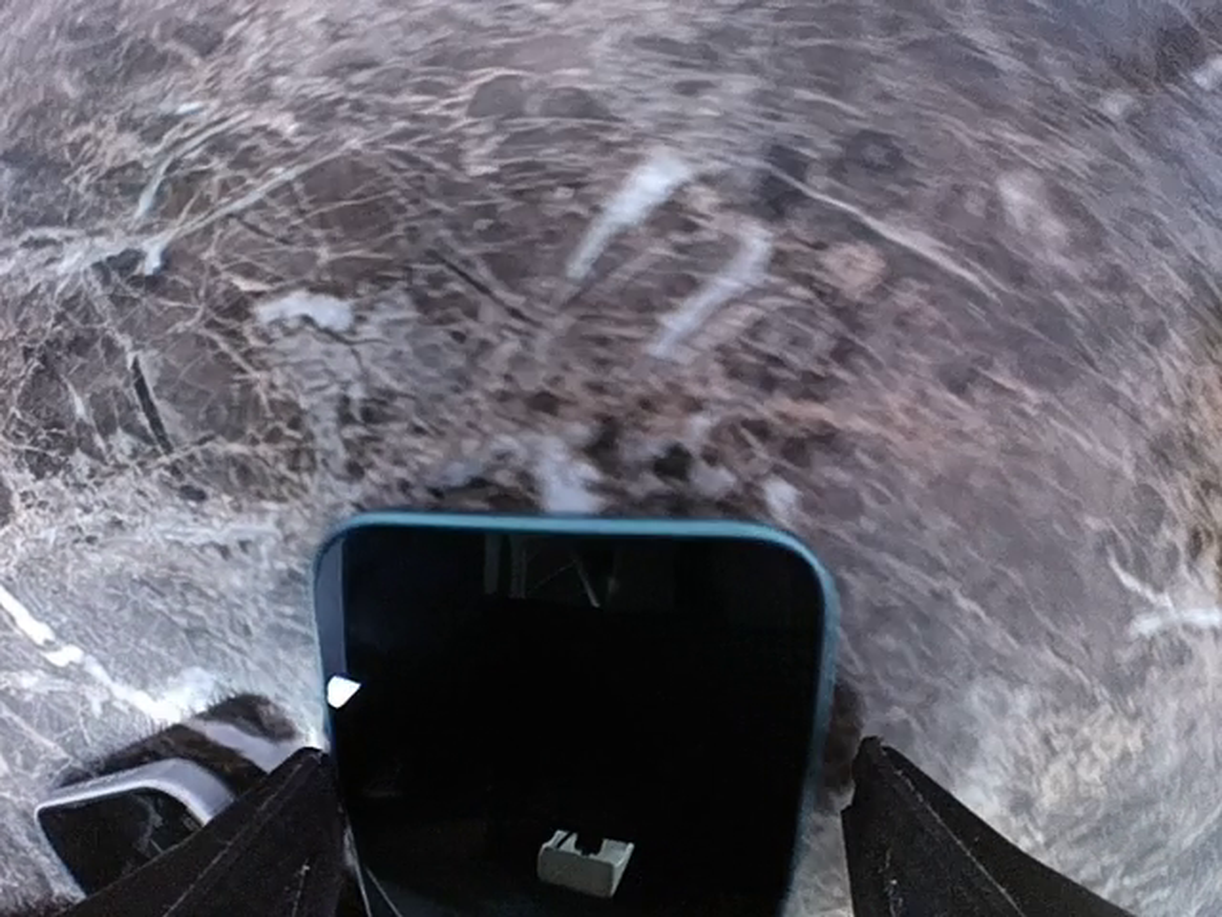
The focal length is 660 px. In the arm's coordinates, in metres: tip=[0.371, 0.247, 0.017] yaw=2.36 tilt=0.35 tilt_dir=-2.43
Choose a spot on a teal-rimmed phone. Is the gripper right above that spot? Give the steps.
Teal-rimmed phone: at (579, 707)
Going straight down, the gripper lands at: (595, 783)
Gap right in the image ≈ -0.003 m
Gap up in the image ≈ 0.014 m
Image right, in the arm's axes = (cos(yaw), sin(yaw)) = (cos(2.36), sin(2.36)) = (-0.710, 0.704)
Image up, in the arm's axes = (-sin(yaw), cos(yaw)) = (-0.704, -0.710)
Move = gap right * image right + gap up * image up = -0.003 * (-0.710, 0.704) + 0.014 * (-0.704, -0.710) = (-0.008, -0.012) m
Target = tip + move = (0.371, 0.247) + (-0.008, -0.012) = (0.363, 0.235) m
Distance to move = sqrt((-0.008)^2 + (-0.012)^2) = 0.014 m
Lined up (within 0.02 m)? 0.014 < 0.02, so yes
